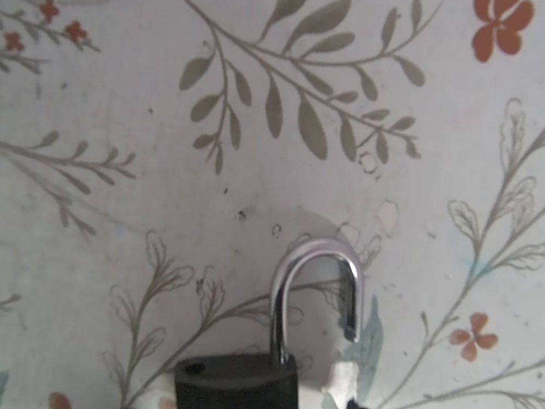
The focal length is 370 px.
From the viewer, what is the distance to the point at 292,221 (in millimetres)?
95

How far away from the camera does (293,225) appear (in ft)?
0.312

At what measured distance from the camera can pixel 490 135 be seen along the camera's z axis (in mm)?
99

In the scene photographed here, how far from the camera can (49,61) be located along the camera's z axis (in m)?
0.080

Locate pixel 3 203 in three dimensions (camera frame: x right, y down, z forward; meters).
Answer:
(-0.065, 0.000, 0.083)

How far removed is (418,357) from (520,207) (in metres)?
0.048

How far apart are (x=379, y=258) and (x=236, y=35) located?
0.064 m

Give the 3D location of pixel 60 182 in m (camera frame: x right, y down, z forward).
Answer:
(-0.051, -0.005, 0.084)

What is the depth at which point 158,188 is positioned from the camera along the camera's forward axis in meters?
0.088

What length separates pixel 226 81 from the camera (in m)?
0.086

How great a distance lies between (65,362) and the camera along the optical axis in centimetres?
9.2

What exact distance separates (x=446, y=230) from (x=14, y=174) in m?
0.111

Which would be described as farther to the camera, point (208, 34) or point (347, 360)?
point (347, 360)

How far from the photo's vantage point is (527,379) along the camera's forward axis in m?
0.116

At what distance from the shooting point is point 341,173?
0.095 meters

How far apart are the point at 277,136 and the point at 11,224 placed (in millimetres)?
68

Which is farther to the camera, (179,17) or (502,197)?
(502,197)

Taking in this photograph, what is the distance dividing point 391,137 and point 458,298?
4.8 cm

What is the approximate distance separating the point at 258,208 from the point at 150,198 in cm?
2.7

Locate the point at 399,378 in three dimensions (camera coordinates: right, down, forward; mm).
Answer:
(37, 49, 109)

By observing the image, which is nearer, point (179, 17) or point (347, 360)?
point (179, 17)
